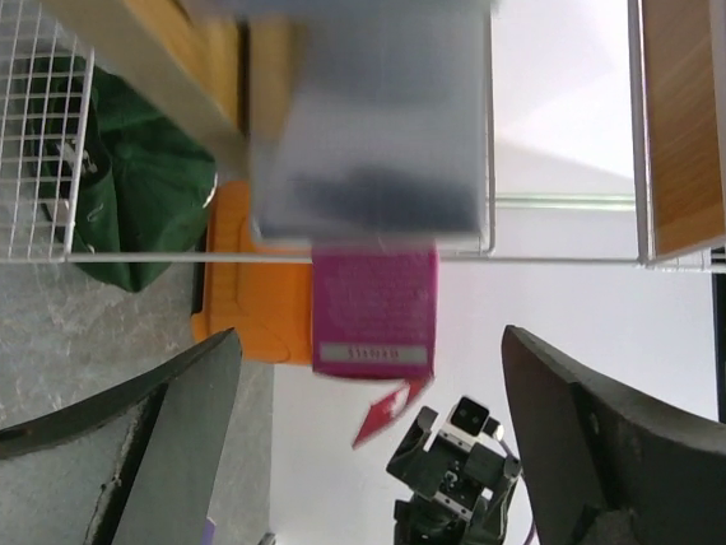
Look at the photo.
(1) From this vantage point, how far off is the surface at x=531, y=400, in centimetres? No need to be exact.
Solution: ~12 cm
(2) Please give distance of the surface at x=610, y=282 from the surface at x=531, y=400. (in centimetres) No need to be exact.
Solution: ~105 cm
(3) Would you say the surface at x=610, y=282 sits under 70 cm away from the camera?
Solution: No
